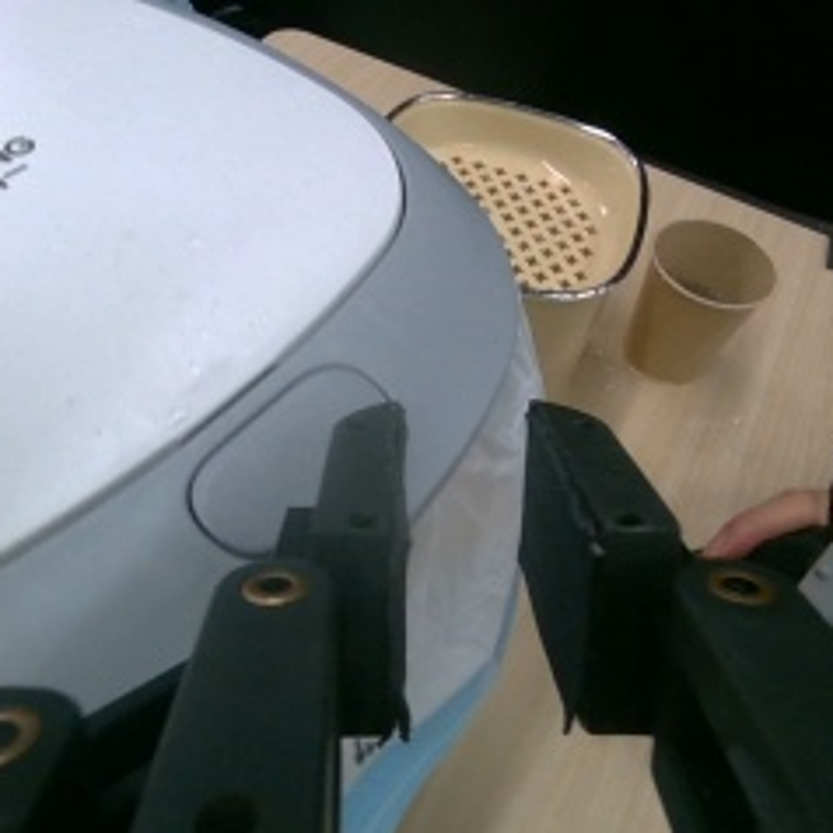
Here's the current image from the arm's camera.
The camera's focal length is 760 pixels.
the paper cup at (708,278), width
I need it in centimetres. Just the number.
Answer: 5.6
The paper cup at (708,278), length end to end? I need it in centimetres. Just the number.
Answer: 9.5
i need the depth for the paper cup at (708,278)
I need it in centimetres. Just the number.
Answer: 46.1
